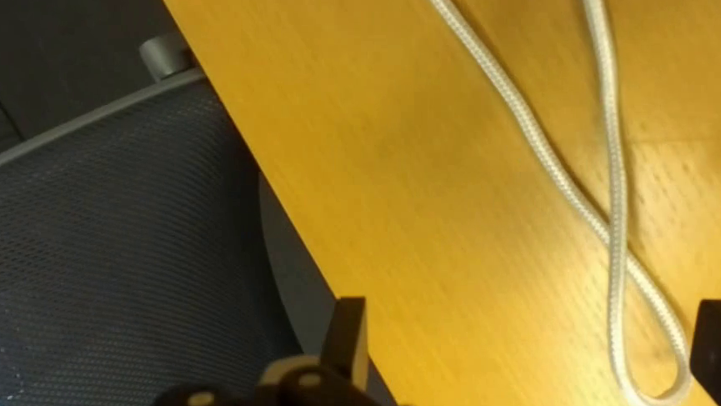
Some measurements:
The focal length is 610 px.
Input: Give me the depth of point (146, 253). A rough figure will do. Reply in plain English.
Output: 0.34 metres, roughly.
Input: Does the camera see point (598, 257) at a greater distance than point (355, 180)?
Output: no
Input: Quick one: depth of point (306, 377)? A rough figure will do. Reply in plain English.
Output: About 0.11 metres from the camera.
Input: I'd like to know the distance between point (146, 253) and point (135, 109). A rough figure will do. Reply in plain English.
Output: Looks like 0.08 metres.
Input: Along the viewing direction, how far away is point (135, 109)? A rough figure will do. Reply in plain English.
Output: The camera is 0.30 metres from point (135, 109).
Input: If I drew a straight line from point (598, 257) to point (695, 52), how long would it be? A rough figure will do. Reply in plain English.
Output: The distance is about 0.09 metres.
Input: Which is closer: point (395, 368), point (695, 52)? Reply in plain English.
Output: Point (695, 52) is nearer.
